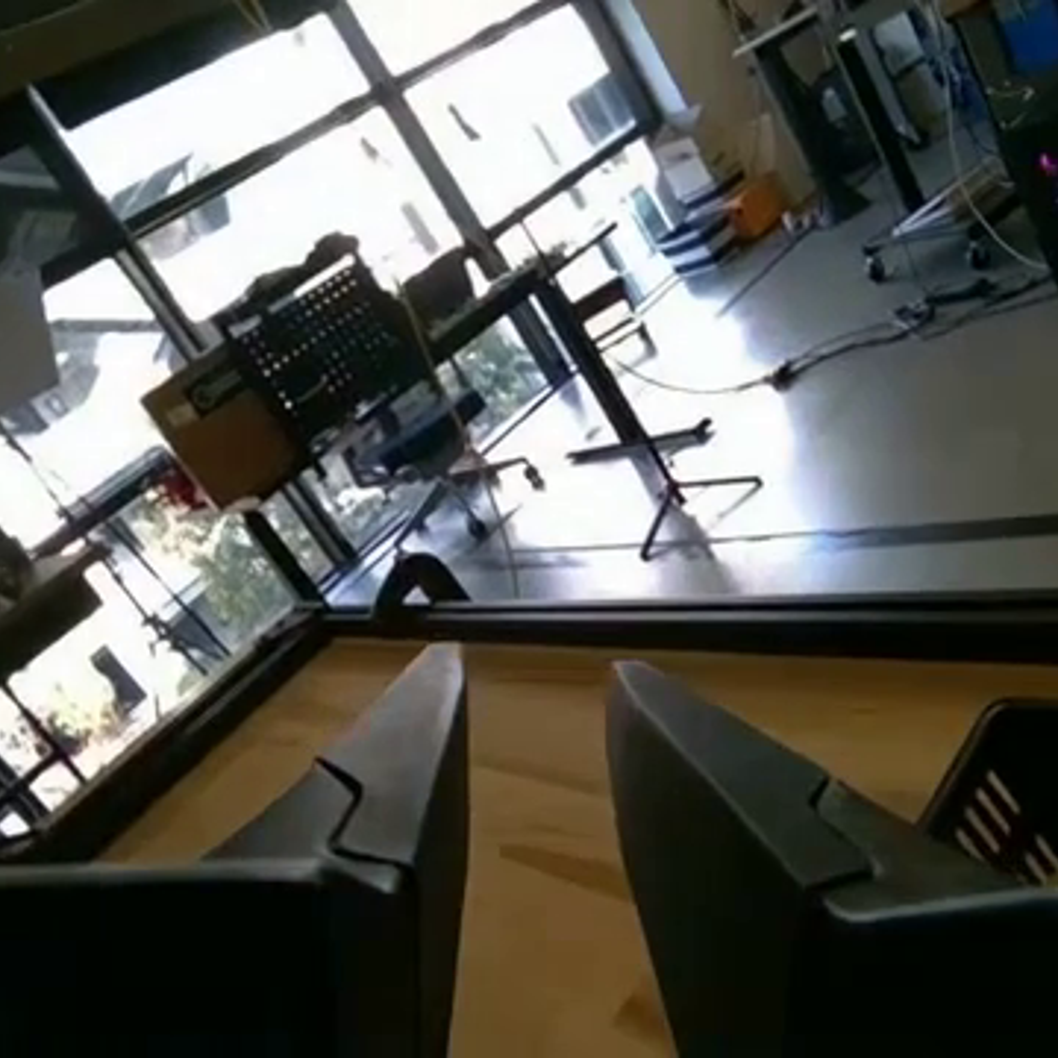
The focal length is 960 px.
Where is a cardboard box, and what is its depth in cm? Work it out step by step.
Location: (221, 427)
Edges: (180, 370), (268, 495)
Apparent size = √((268 - 180)² + (495 - 370)²) = 153 px
Real size ≈ 39.5 cm
Distance = focal length · real size / apparent size = 960 · 39.5 / 153 = 247.8 cm
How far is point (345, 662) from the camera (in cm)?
75.6
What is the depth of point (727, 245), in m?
4.814
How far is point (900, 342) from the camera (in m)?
3.043
